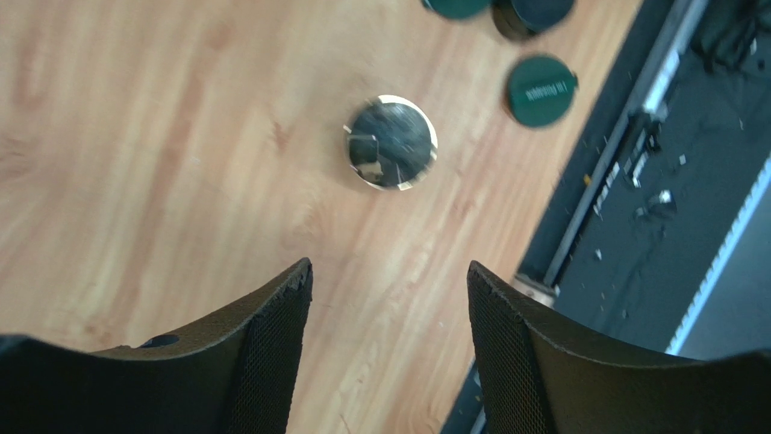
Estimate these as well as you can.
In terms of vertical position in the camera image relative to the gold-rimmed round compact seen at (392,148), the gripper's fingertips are further down.
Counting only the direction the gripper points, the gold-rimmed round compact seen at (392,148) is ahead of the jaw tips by 103mm.
